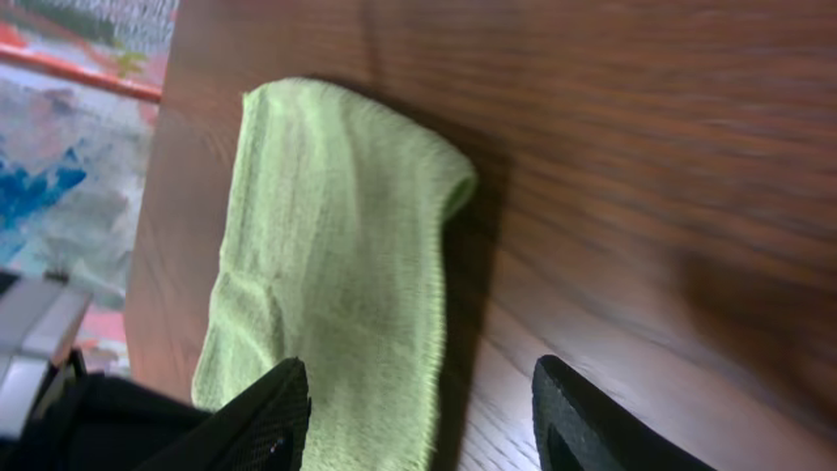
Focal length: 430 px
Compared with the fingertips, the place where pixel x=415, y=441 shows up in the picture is lower.
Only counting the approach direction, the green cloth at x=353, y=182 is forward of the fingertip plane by 14.7 cm.
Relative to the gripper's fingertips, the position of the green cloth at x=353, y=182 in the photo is higher.
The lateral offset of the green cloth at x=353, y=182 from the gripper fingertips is 3.4 cm to the left.
